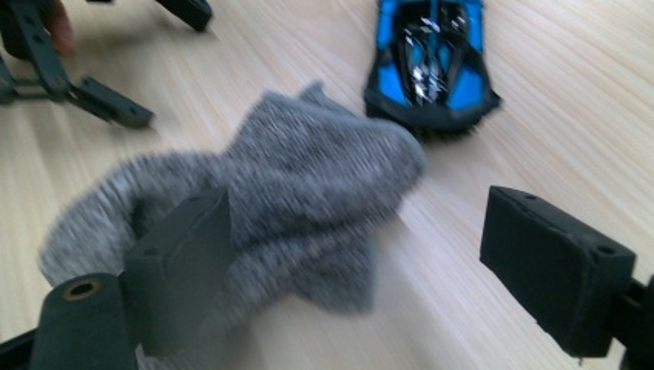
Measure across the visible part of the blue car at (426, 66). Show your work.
True size ≈ 5.9 cm
Edges: (374, 66), (485, 66)
Apparent size = 485 - 374 = 111 px
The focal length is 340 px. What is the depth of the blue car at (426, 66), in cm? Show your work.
Distance = focal length × true size / apparent size = 340 × 5.9 / 111 = 18.1 cm
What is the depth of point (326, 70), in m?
0.223
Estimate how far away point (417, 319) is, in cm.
15.1
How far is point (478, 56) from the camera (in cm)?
18.1
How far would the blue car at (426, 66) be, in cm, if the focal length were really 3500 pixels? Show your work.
Distance = focal length × true size / apparent size = 3500 × 5.9 / 111 = 186.0 cm
